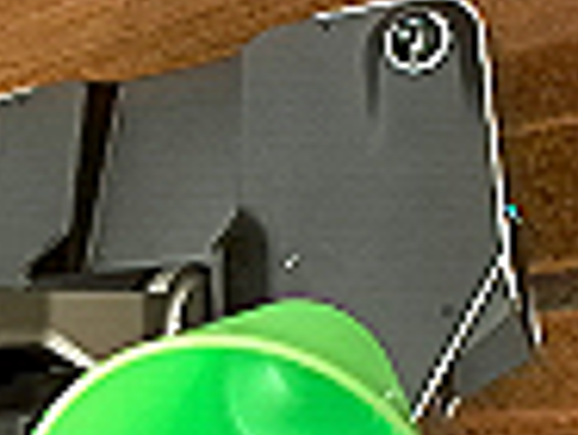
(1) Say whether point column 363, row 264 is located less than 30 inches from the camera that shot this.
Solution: Yes.
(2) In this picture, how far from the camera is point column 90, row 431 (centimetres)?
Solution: Approximately 13.3 centimetres.
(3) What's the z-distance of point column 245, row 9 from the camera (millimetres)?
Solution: Approximately 863 millimetres.
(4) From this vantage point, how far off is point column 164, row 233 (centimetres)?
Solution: Approximately 57.1 centimetres.
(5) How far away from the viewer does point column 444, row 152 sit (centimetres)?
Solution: Approximately 45.2 centimetres.
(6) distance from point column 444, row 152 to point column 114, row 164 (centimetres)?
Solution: Approximately 36.8 centimetres.
